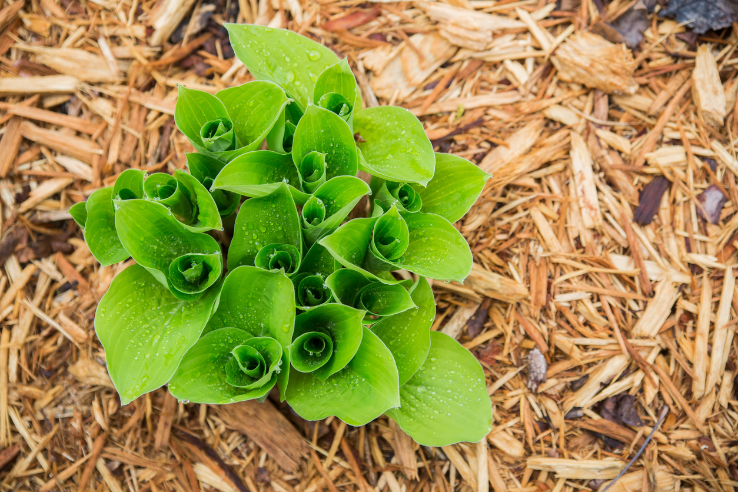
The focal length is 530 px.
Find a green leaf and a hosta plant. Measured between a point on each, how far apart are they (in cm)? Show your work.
Green leaf: at (146, 331), depth ≈ 34.5 cm
Hosta plant: at (291, 255), depth ≈ 35.1 cm
Offset in the image plane ≈ 10.6 cm
Depth offset = 35.1 - 34.5 = 0.6 cm
Total distance = √(offset in the image plane² + depth offset²) = √(10.6² + 0.6²) = 10.6 cm
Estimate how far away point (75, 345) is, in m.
0.467
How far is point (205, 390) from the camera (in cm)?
33.8
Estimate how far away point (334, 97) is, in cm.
36.9
